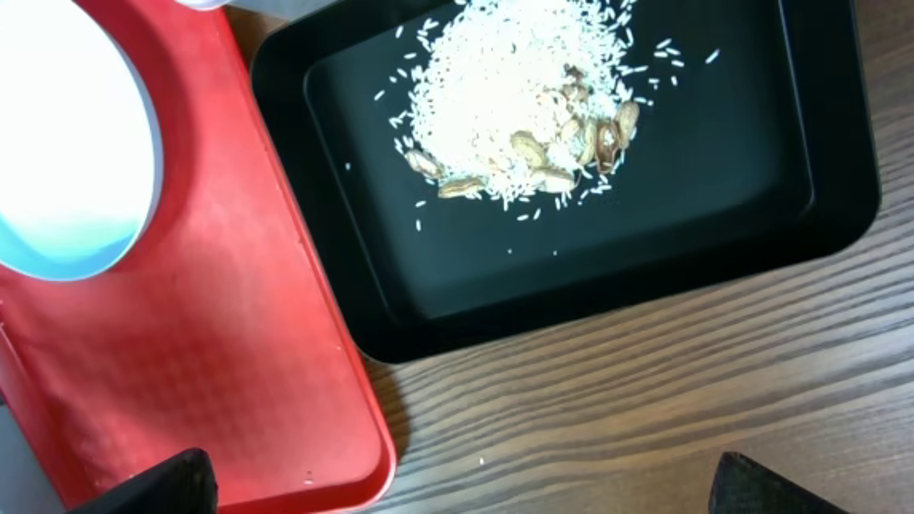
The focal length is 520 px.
- Which is the shorter reach from the fingertips, the black tray at column 742, row 198 or the red tray at column 177, row 353?
- the black tray
